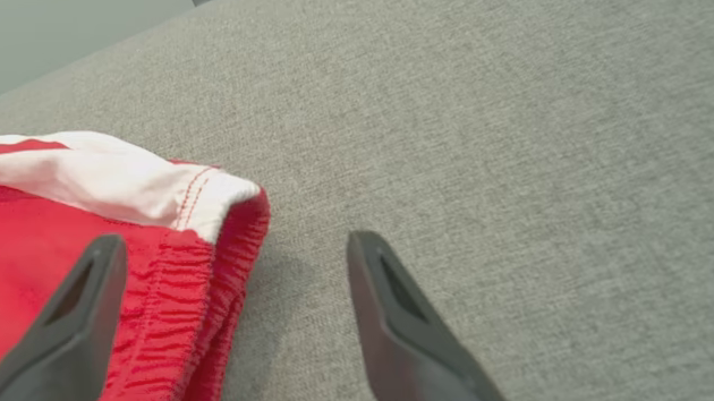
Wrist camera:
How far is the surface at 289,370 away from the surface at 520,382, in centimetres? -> 5.5
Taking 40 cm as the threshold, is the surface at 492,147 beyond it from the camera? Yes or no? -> No.
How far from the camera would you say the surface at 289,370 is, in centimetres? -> 15.0
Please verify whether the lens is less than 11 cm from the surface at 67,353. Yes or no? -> Yes.
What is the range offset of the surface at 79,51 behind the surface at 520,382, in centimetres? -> 50.9
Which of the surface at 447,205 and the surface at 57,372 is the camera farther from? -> surface at 447,205
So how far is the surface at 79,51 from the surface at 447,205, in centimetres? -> 63.0
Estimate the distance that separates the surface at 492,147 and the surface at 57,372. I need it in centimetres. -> 15.0
